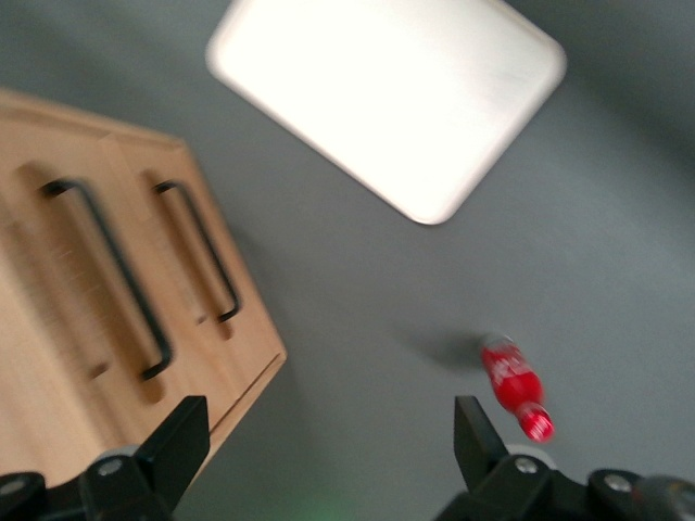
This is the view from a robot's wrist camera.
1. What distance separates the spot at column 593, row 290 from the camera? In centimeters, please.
54.5 cm
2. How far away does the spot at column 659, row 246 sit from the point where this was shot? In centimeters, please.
52.5 cm
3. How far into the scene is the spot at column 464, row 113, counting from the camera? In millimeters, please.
534 mm
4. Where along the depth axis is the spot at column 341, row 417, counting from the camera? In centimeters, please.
62.3 cm
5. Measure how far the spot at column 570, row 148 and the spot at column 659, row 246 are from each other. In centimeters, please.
16.9 cm
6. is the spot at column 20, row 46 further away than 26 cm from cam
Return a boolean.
True
